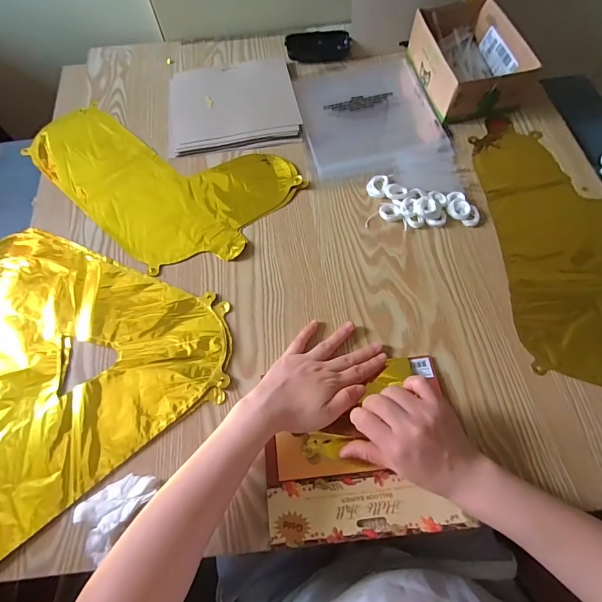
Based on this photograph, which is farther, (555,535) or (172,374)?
(172,374)

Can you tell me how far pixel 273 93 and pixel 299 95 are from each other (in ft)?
0.142

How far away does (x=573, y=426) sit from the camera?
40.8 centimetres

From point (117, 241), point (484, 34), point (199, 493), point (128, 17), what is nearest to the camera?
point (199, 493)

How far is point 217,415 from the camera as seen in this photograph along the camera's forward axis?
1.374 feet

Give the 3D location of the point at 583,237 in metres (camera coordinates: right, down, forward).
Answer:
(0.373, -0.085, 0.509)

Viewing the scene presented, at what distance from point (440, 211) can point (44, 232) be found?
0.546 metres

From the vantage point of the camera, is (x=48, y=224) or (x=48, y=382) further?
(x=48, y=224)

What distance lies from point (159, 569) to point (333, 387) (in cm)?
20.6

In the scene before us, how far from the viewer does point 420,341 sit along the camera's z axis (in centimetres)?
44.6

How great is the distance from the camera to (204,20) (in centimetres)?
70.1

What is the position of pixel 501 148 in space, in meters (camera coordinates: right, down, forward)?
(0.293, -0.225, 0.557)

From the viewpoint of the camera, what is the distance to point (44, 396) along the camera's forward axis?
0.422 m

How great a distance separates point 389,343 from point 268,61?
0.534 metres

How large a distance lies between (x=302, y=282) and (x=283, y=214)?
10.8 cm

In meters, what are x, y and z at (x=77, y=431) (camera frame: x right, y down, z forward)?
(-0.245, 0.142, 0.416)

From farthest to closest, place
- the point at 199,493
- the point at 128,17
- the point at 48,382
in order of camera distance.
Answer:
the point at 128,17 → the point at 48,382 → the point at 199,493

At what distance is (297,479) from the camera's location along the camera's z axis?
38.8 centimetres

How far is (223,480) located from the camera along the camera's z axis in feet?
1.066

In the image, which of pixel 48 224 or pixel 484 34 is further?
pixel 484 34

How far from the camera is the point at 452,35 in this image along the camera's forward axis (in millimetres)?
614

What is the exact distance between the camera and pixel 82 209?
537 mm

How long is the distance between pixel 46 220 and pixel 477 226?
603mm
